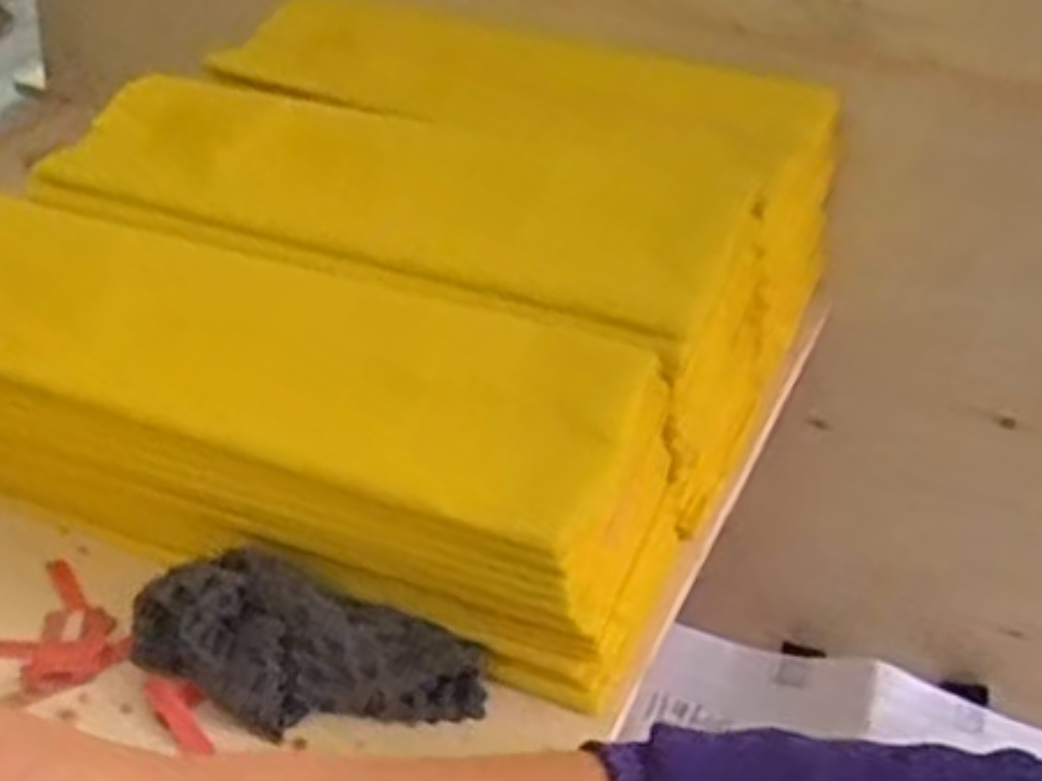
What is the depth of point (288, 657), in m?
0.60
